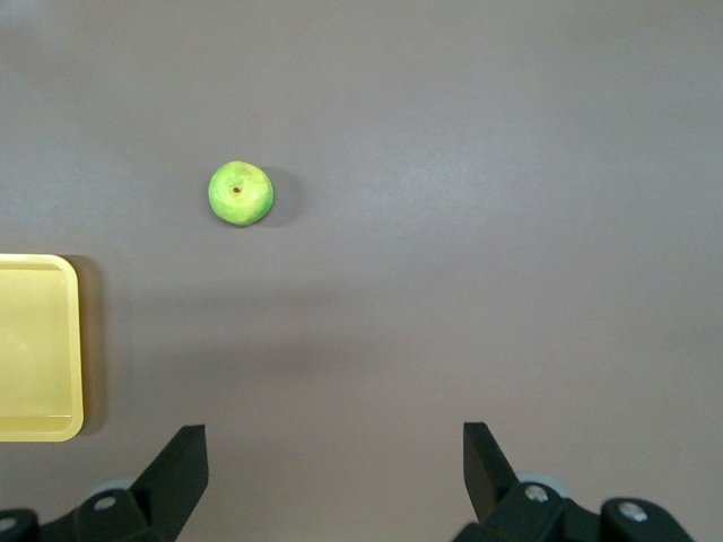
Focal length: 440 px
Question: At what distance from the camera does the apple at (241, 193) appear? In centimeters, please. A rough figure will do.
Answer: 54cm

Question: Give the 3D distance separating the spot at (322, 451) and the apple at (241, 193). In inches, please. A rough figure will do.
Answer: 15in

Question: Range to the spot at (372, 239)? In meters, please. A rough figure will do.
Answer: 0.62m

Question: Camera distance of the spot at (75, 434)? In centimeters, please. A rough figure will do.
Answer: 61cm

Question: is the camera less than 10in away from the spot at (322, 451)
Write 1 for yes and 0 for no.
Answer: 0

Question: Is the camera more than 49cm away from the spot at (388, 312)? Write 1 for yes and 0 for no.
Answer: 1

